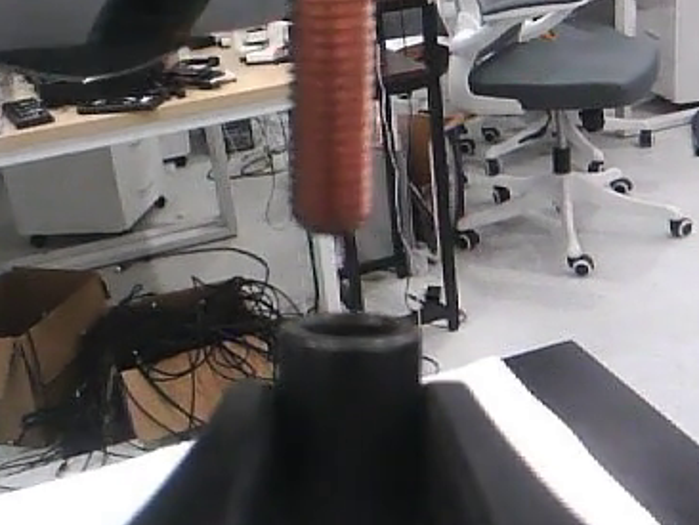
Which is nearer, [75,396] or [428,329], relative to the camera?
[75,396]

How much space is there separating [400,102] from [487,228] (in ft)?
1.812

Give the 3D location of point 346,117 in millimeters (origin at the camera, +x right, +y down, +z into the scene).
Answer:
(0, -19, 121)

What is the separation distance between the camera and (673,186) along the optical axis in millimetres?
2991

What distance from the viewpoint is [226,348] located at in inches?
77.86

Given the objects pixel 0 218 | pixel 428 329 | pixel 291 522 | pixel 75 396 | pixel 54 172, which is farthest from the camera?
pixel 0 218

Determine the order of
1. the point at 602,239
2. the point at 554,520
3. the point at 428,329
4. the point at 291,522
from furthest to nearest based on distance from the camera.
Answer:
the point at 602,239 → the point at 428,329 → the point at 291,522 → the point at 554,520

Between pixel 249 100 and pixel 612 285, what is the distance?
1.170m

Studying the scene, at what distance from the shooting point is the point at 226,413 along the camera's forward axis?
0.107 meters

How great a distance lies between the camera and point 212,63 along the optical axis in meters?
1.847

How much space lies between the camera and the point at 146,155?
321.4 cm

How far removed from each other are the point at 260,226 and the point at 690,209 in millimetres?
1321

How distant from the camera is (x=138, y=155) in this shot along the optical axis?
3.152 m

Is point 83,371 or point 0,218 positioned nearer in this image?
point 83,371

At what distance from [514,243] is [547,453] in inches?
82.50

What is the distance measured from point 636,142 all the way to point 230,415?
3496mm

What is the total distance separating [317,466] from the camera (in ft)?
0.356

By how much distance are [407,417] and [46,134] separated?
1.630m

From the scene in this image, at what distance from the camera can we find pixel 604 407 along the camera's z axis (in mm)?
725

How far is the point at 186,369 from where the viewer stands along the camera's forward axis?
6.338 feet

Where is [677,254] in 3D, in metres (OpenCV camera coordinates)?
(0.885, -0.022, 2.540)

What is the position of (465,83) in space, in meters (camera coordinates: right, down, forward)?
(0.311, -0.483, 2.483)

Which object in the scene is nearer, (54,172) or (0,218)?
(54,172)
